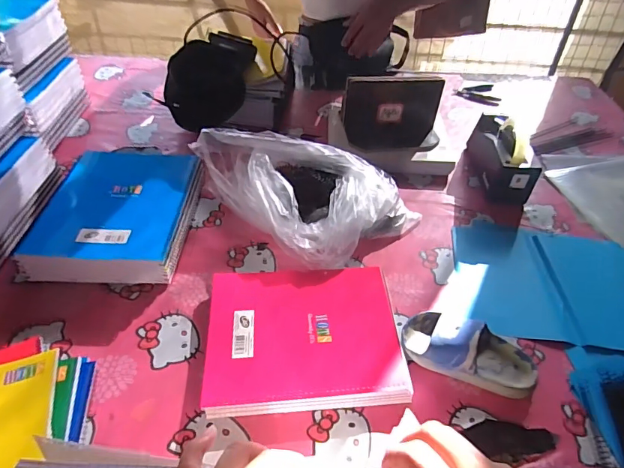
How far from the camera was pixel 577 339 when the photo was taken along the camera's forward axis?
59.7 centimetres

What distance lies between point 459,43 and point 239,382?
1.72 m

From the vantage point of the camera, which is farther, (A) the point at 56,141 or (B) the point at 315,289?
(A) the point at 56,141

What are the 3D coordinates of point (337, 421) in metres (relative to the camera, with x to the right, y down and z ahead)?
(0.031, 0.229, 0.519)

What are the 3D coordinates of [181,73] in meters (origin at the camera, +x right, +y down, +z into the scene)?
(-0.271, -0.335, 0.910)

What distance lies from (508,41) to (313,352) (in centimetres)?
172.0

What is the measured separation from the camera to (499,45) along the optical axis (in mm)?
1745

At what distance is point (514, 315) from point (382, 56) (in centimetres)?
84.6

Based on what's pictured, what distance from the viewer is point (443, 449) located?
263 mm

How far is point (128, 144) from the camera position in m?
0.92

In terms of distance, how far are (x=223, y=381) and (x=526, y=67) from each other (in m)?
1.87

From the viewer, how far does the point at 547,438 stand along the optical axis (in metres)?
0.50

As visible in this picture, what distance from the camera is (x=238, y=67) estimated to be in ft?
3.05

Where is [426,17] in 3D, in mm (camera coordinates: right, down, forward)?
(426, -803, 1562)

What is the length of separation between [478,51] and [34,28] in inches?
62.49

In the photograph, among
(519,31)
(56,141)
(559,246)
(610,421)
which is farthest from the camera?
(519,31)

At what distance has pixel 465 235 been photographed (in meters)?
0.75

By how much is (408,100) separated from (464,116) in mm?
242

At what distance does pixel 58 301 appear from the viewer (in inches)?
25.21

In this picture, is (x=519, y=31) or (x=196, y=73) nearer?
(x=196, y=73)

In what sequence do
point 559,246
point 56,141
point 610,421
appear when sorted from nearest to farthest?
1. point 610,421
2. point 559,246
3. point 56,141

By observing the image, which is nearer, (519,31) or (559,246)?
(559,246)

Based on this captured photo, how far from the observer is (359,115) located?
0.89 meters
